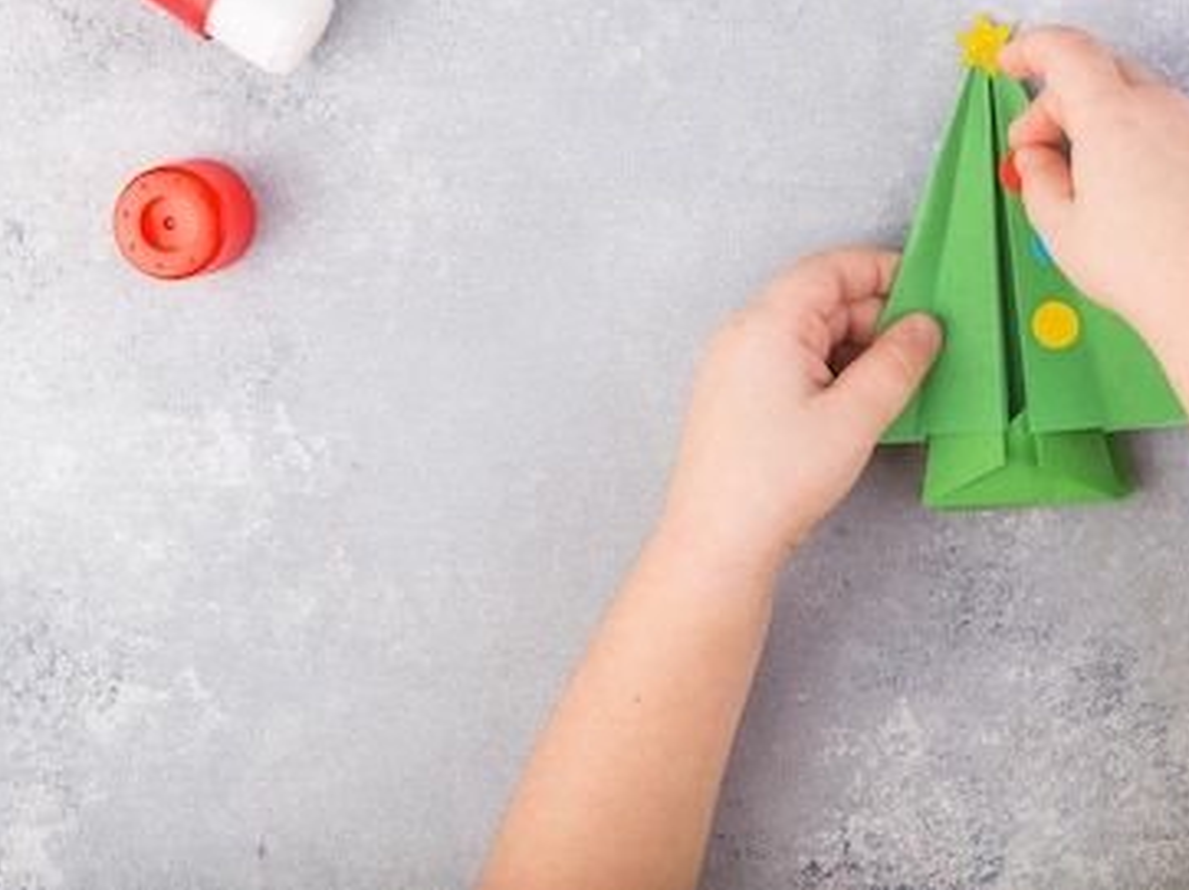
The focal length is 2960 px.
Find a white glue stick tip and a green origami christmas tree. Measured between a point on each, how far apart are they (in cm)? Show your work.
White glue stick tip: at (270, 8), depth ≈ 67.1 cm
Green origami christmas tree: at (1013, 333), depth ≈ 68.1 cm
Difference in the image plane ≈ 18.4 cm
Depth difference = 68.1 - 67.1 = 1.0 cm
Distance = √(difference in the image plane² + depth difference²) = √(18.4² + 1.0²) = 18.4 cm
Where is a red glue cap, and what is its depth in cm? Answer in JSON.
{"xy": [185, 218], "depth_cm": 67.9}
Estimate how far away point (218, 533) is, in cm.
69.6
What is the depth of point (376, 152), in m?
0.694
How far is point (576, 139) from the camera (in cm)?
69.4
